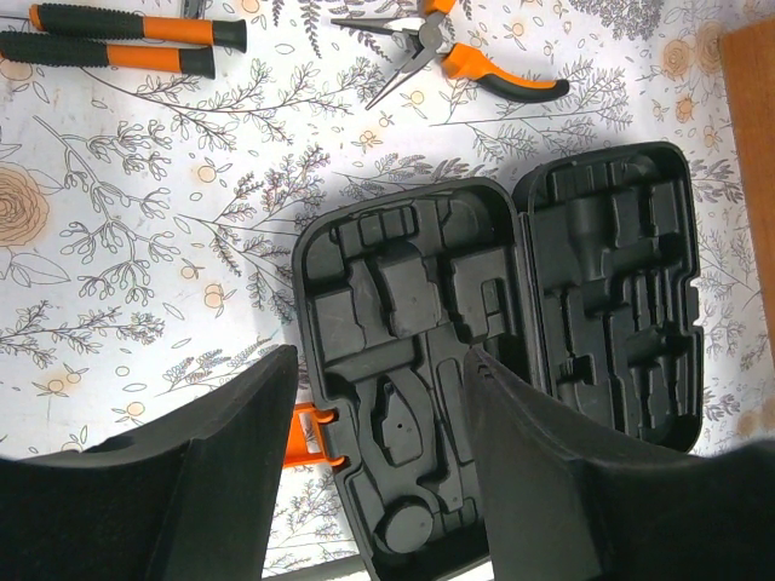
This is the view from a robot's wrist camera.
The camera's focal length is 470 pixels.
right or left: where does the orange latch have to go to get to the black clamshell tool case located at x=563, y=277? right
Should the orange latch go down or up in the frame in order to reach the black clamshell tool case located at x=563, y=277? up
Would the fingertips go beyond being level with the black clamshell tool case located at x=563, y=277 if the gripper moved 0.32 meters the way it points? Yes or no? yes
